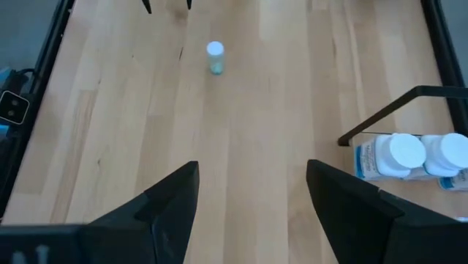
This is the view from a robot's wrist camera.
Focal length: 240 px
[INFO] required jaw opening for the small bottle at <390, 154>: 49 millimetres
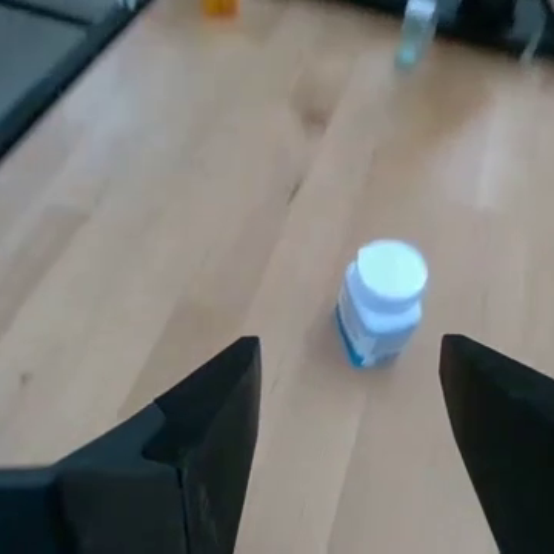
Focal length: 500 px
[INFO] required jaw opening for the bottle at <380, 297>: 50 millimetres
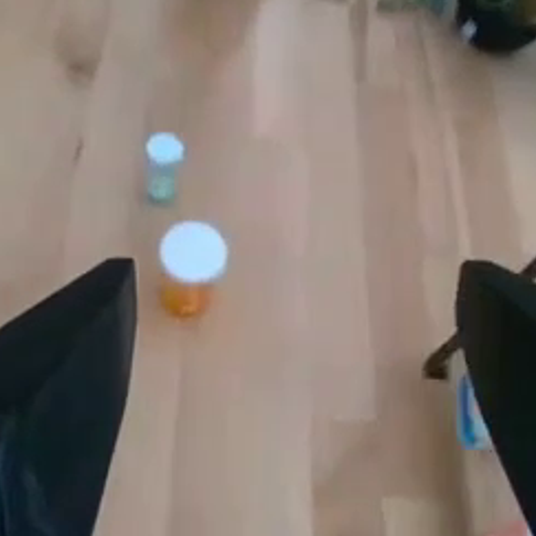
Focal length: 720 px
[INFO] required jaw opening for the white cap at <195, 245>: 44 millimetres
